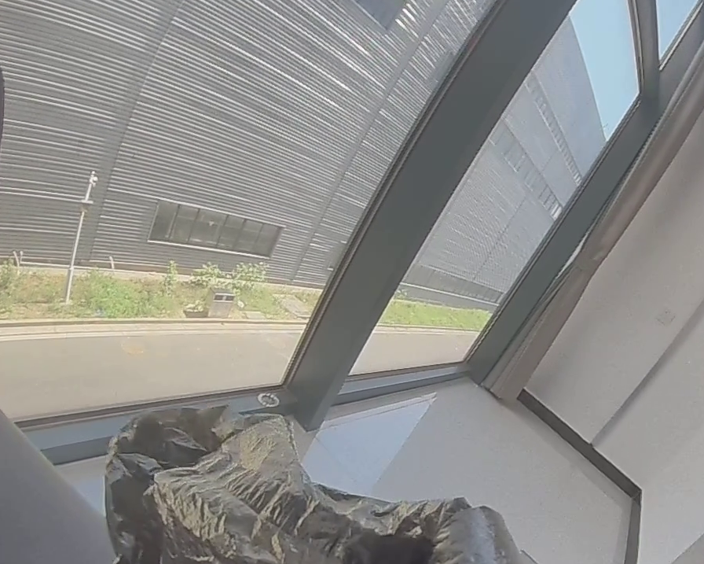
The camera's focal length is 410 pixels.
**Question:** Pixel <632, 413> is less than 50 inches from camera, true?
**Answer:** no

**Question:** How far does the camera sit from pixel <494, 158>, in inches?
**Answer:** 56.7 inches or so.

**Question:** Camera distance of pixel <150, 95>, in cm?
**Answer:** Around 66.8 centimeters.

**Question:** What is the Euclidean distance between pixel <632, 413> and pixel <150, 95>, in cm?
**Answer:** About 272.1 centimeters.

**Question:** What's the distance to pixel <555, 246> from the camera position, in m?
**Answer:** Around 2.210 meters.

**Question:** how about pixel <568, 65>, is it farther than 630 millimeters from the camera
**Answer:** yes

